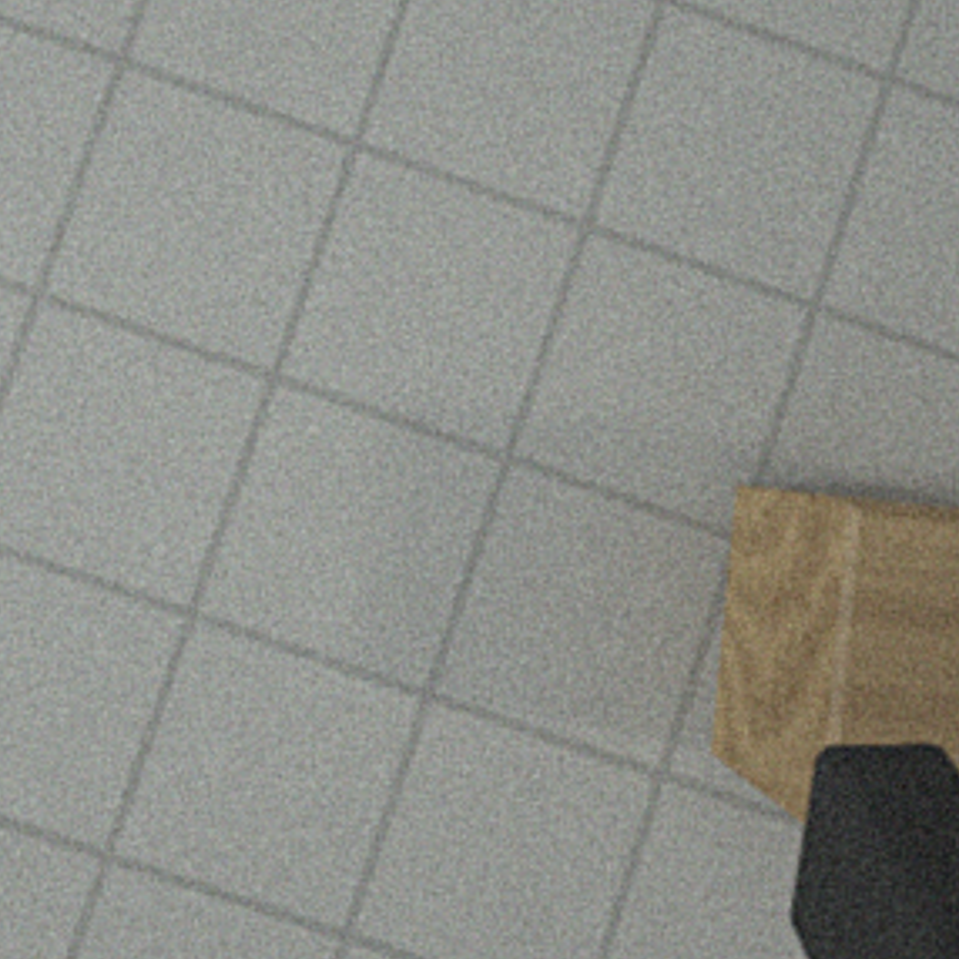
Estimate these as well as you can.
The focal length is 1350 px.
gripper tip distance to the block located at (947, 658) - 13.9 cm
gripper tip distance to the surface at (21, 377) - 15.7 cm
